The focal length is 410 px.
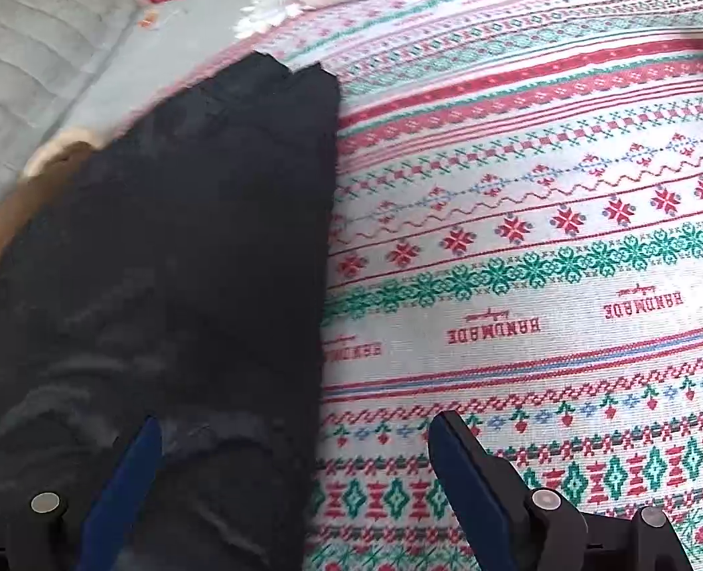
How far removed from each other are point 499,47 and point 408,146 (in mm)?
118

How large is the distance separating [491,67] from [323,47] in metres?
0.189

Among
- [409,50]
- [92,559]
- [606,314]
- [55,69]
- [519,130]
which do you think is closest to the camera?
[92,559]

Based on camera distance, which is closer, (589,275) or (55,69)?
(589,275)

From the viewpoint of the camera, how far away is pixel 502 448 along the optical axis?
0.487ft

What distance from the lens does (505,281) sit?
178mm

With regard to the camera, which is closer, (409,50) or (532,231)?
(532,231)

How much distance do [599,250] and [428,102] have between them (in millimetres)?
152

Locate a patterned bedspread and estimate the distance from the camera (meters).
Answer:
(596, 266), 0.161 meters

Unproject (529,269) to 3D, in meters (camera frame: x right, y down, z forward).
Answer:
(0.080, -0.008, 0.175)

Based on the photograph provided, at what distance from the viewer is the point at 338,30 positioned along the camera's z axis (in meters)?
0.372

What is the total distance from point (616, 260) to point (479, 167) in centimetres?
8.9

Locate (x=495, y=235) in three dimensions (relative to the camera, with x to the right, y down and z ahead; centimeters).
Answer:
(6.9, -2.4, 19.0)

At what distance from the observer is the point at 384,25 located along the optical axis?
33.8 centimetres

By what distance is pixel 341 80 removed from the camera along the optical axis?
1.023 feet

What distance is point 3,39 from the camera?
0.706 metres

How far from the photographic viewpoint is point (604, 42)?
8.47 inches

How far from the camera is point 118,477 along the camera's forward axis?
0.076 meters
